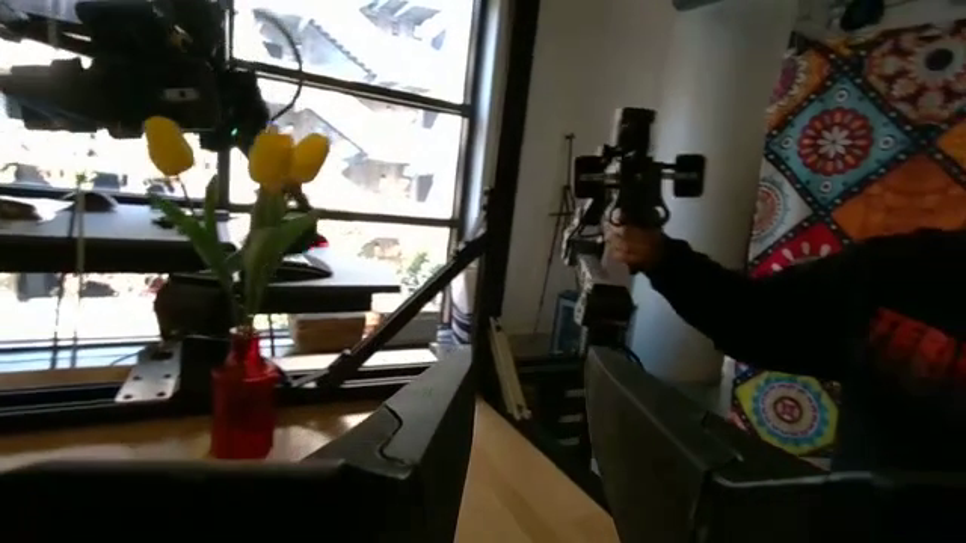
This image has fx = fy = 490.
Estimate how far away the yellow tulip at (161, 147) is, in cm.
42.6
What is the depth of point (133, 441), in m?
0.49
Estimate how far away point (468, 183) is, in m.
3.58
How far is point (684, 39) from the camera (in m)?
3.00
